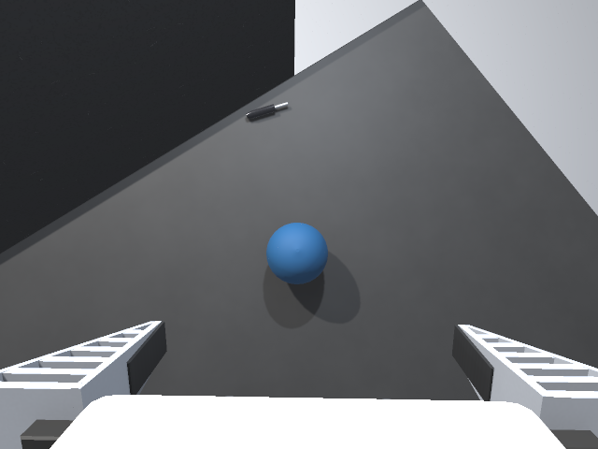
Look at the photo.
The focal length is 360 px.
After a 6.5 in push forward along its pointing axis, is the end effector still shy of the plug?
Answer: yes
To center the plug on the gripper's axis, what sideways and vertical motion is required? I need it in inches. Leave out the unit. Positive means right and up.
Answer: (-2.2, 4.5)
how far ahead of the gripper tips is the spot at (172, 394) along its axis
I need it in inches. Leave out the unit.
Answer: 8.9
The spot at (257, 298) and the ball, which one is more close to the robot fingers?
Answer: ball
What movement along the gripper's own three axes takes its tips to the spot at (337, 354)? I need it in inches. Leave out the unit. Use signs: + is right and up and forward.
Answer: (1.3, -6.2, 9.8)
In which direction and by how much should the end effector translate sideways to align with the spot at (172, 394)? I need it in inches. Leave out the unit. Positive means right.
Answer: -5.9
